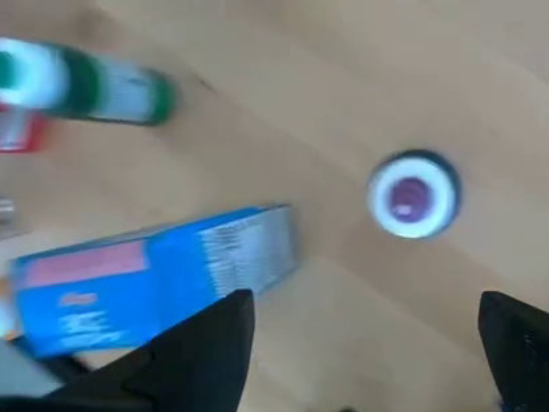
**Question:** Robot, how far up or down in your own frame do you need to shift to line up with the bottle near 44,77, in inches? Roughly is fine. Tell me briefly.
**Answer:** Around 2 inches up, I think.

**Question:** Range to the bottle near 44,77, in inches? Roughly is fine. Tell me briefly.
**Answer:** 7 inches from the camera.

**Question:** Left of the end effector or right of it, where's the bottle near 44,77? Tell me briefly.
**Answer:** Left, I think.

